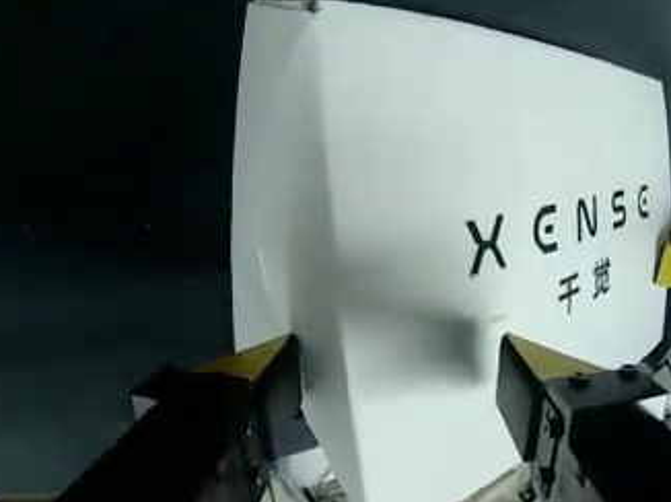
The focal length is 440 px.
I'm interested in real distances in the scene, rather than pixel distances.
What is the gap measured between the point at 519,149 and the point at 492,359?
0.211 ft

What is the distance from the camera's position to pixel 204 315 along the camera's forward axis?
0.163 metres

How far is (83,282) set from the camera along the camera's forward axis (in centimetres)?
13.3

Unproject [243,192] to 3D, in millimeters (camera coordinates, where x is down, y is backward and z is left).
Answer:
(-18, -132, 29)

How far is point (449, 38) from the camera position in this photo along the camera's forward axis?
98 mm

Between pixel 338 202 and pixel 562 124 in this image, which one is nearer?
pixel 338 202

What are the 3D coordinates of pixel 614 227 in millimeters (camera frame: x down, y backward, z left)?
(-7, -149, -111)

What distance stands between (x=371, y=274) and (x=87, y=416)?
0.508 feet

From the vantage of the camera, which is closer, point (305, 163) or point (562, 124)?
point (305, 163)

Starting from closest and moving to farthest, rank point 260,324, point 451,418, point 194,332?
point 451,418 → point 260,324 → point 194,332

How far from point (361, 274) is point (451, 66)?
0.057 m

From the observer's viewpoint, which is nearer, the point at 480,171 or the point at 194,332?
the point at 480,171

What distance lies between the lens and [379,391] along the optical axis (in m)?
0.108

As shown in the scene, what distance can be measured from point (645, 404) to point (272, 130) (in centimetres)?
10.8

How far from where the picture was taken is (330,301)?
101mm

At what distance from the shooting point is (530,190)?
12.0cm

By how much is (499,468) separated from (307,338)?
90 millimetres

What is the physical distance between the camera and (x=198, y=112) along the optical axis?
121 millimetres

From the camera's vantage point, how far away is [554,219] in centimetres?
12.8

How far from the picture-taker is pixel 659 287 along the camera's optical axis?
0.182m

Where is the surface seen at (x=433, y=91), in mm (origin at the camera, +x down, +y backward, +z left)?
(-39, -99, -23)

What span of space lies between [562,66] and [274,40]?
0.094 m

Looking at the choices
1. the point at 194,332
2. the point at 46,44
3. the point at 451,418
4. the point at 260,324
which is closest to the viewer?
the point at 46,44
